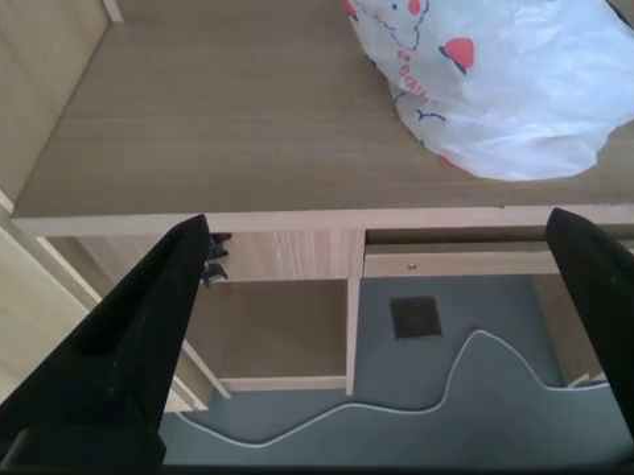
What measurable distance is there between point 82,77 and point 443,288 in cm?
86.5

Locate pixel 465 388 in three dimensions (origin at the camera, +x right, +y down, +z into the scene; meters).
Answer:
(0.328, 0.330, 0.927)

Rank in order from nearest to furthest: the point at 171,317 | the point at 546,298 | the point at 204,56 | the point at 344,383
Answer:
1. the point at 171,317
2. the point at 204,56
3. the point at 344,383
4. the point at 546,298

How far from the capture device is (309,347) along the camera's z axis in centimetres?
86.2

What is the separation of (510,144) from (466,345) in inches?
28.74

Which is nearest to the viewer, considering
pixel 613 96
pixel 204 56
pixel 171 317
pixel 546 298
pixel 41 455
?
pixel 41 455

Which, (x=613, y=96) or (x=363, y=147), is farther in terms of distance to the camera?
(x=363, y=147)

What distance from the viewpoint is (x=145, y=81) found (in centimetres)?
48.8

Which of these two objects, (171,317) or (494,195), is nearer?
(171,317)

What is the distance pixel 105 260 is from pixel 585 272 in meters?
0.457

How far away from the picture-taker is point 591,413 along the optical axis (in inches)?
34.82

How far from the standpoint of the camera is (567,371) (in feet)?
2.975

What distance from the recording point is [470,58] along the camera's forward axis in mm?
324

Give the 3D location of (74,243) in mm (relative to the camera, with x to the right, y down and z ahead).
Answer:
(-247, 7, 460)

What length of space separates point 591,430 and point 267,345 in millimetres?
692

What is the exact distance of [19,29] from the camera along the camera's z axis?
16.04 inches

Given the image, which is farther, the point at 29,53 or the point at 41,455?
the point at 29,53

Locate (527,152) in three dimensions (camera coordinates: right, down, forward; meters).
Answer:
(0.177, -0.071, 0.354)

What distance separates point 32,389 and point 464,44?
1.111 feet

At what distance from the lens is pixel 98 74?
0.497 meters

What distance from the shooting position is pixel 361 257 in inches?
17.93

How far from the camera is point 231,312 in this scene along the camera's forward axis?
913 mm
